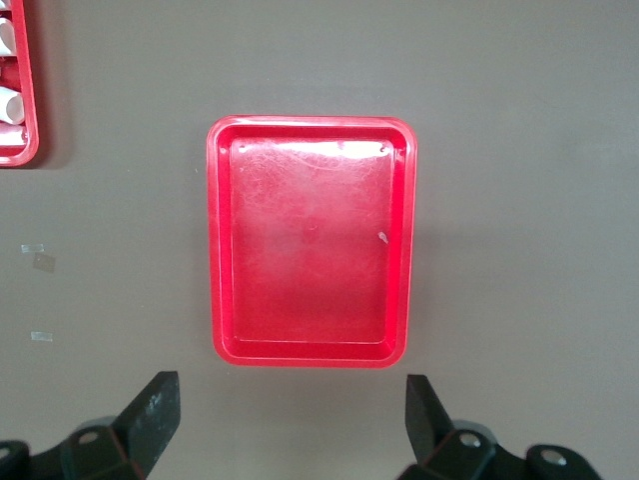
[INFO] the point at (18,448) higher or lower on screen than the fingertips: lower
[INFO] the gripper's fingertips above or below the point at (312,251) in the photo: below
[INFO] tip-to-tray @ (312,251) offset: 0.1 centimetres right, 0.3 centimetres up and 37.3 centimetres forward
